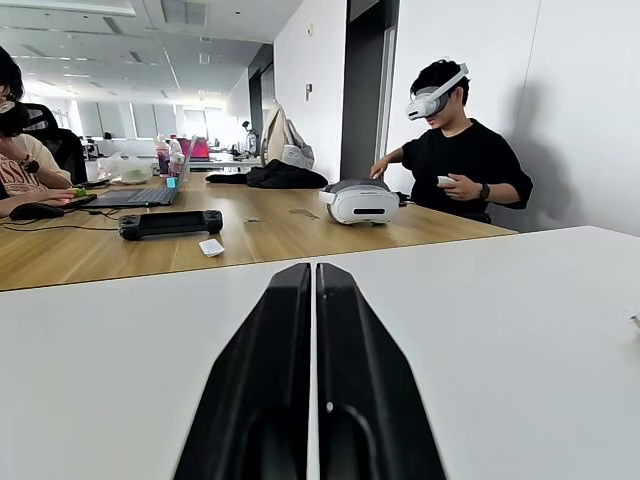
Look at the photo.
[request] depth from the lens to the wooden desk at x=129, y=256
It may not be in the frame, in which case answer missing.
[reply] 514mm.
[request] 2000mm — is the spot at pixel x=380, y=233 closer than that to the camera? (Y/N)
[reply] Y.
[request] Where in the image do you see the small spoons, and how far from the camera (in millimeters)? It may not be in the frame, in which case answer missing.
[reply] missing
